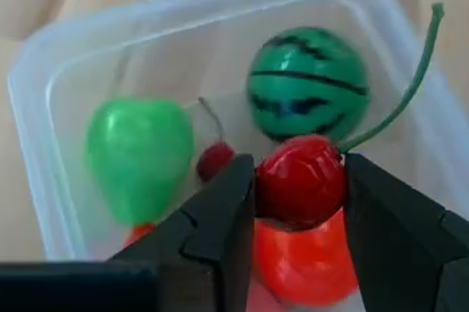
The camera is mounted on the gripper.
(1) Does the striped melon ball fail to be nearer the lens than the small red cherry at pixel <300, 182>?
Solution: Yes
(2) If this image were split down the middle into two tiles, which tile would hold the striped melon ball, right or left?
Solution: Right
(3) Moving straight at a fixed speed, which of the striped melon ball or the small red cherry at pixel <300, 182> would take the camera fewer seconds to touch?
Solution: The small red cherry
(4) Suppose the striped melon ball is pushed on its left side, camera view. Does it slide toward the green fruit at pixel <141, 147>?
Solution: No
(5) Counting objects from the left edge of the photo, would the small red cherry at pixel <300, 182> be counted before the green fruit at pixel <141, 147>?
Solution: No
